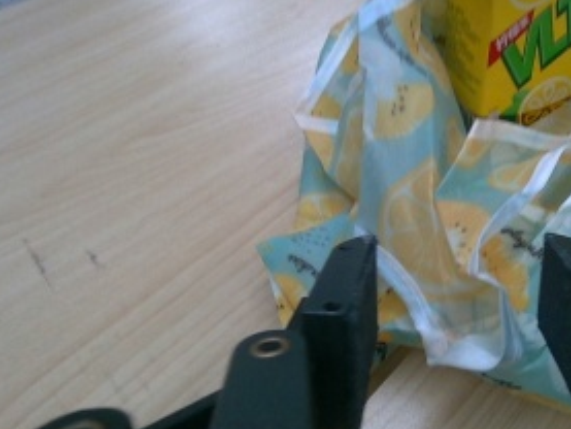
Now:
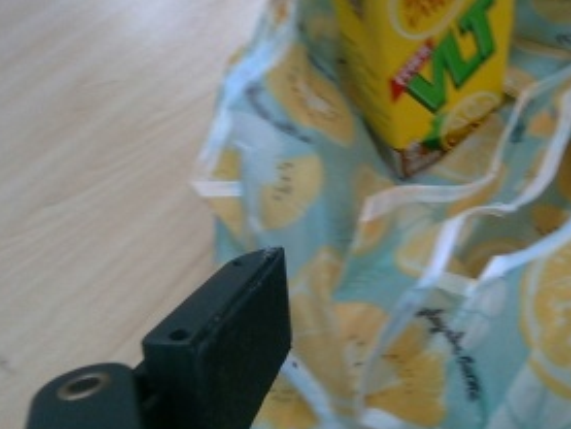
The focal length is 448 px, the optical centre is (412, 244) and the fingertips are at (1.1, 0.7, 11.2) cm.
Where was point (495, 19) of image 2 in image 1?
out of view
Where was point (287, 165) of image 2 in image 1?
[404, 87]
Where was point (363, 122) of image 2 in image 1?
[453, 87]
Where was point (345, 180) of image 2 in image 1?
[441, 119]
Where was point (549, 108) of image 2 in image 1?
out of view
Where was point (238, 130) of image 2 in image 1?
[364, 54]
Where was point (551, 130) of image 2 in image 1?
out of view
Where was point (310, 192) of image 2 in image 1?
[421, 113]
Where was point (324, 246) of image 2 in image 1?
[432, 156]
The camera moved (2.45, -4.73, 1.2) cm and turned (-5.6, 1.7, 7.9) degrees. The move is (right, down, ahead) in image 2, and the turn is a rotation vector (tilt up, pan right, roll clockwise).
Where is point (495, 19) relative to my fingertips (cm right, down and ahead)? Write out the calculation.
Same point in image 1: out of view, so can't triangulate
Estimated depth ≈ 18.6 cm
Right of the camera = (x - centre x) * depth / focal length = (495 - 412) * 18.6 / 448 = 3.4 cm
Down from the camera = (y - centre y) * depth / focal length = (19 - 244) * 18.6 / 448 = -9.3 cm
Offset = (right, down, depth) - fingertips = (3.4, -9.3, 18.6) - (1.1, 0.7, 11.2) = (2.3, -10.0, 7.4) cm
Between the fingers? no
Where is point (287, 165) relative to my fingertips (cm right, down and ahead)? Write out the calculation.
Same point in image 1: (404, 87)
Lens distortion: small
Corrected for the turn = (404, 87) rotated by (5.6, -1.7, -7.9) degrees = (365, 39)
Shift in y = 39 - 165 = -126 px
Pixels from centre = 39 - 244 = -205 px
Depth = (focal length * move down - pixels from centre * move ahead) / shift = (448 * (-4.73) - (-205) * 1.2) / (-126) = (-2119.04 - (-246)) / (-126) = -1873.04 / (-126) = 14.9 cm
Right of the camera = (x - centre x) * depth / focal length = (287 - 412) * 14.9 / 448 = -4.2 cm
Down from the camera = (y - centre y) * depth / focal length = (165 - 244) * 14.9 / 448 = -2.6 cm
Offset = (right, down, depth) - fingertips = (-4.2, -2.6, 14.9) - (1.1, 0.7, 11.2) = (-5.3, -3.3, 3.7) cm
Between the fingers? no
